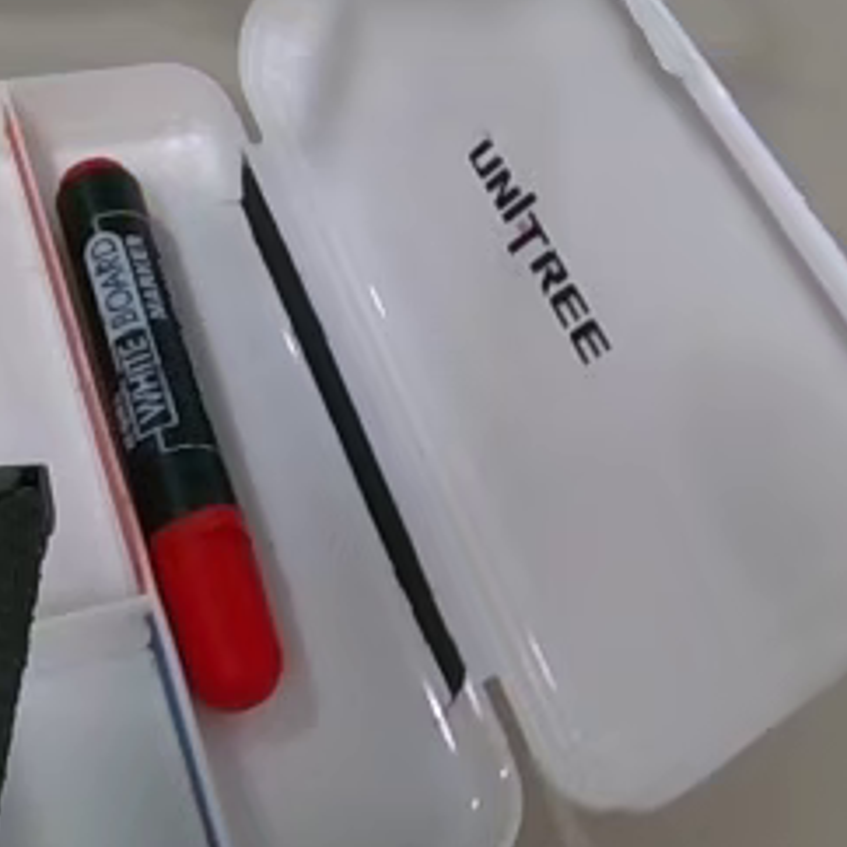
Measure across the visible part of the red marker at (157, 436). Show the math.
True size ≈ 1.6 cm
Endpoints: (121, 447), (209, 422)
Size in pixels = √((209 - 121)² + (447 - 422)²) = 91 px
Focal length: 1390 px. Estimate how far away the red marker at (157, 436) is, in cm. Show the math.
Depth = focal length · true size / size in pixels = 1390 · 1.6 / 91 = 24.4 cm
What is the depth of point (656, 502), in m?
0.216
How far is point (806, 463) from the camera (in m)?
0.194
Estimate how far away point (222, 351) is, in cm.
29.3
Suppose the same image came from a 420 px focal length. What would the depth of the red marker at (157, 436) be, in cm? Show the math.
Depth = focal length · true size / size in pixels = 420 · 1.6 / 91 = 7.4 cm
